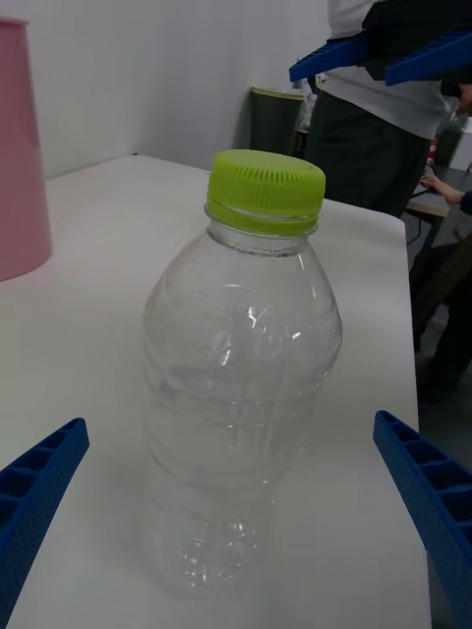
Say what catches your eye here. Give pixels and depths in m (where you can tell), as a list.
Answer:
- ridged lime-green screw cap [265, 190]: 0.094 m
- small clear colourless plastic bottle [241, 393]

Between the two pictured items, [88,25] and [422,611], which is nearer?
[422,611]

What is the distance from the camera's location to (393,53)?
36.9 cm

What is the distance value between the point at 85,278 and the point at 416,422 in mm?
351

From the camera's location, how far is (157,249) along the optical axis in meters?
0.497

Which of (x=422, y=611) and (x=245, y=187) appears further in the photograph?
(x=422, y=611)

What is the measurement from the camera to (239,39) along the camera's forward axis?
120.3cm

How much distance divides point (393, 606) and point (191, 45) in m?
1.130

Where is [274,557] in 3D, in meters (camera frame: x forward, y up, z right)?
(0.211, -0.133, 0.022)

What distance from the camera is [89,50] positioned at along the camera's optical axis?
25.83 inches

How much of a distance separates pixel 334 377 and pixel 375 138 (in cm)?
75.9

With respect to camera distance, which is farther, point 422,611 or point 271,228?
point 422,611

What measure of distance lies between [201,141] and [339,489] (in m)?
1.132

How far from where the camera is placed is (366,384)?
0.339 m

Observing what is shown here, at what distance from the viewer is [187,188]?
0.713 m

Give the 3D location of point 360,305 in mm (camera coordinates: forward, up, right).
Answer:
(453, 13, 148)

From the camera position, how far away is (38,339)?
329 mm

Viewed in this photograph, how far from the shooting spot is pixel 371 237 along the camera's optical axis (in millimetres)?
640
